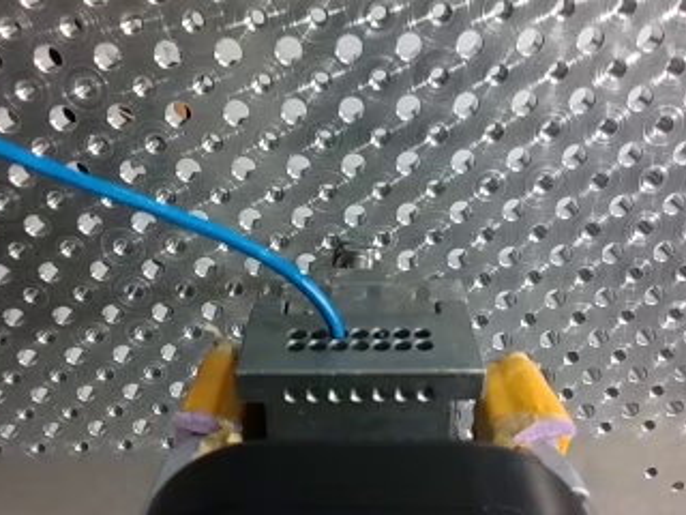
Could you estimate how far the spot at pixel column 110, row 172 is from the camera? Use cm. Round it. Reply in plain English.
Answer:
That's 24 centimeters.
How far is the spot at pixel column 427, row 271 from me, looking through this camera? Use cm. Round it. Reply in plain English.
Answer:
26 centimeters or so.
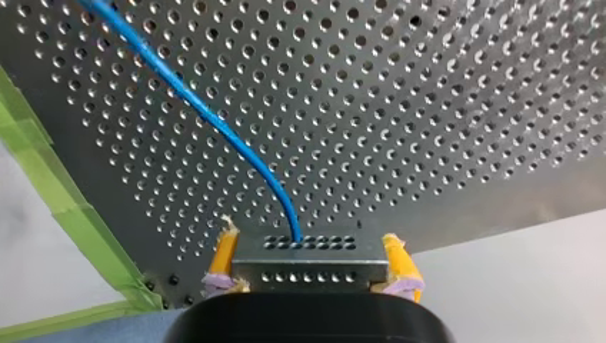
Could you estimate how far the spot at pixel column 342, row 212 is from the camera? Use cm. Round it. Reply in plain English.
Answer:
That's 40 centimeters.
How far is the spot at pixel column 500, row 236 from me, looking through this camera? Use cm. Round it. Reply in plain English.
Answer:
41 centimeters or so.
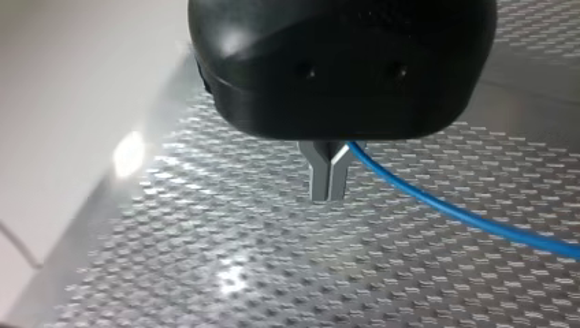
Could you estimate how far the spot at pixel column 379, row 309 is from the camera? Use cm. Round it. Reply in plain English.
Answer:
That's 38 centimeters.
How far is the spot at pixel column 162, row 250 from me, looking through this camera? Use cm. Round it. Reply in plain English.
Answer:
43 centimeters or so.
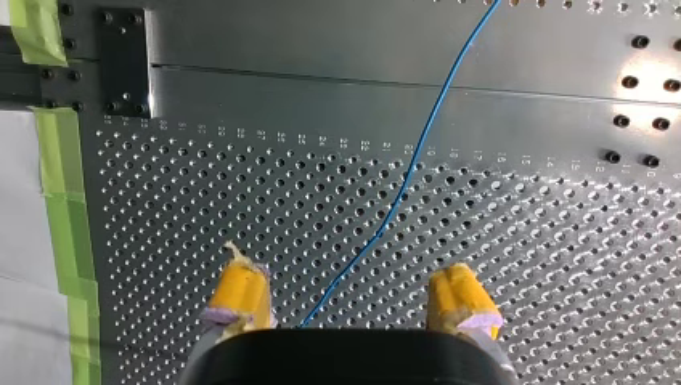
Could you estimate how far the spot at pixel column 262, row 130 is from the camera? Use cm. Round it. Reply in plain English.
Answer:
That's 45 centimeters.
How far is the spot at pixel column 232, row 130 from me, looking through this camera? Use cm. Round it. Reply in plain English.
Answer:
46 centimeters or so.
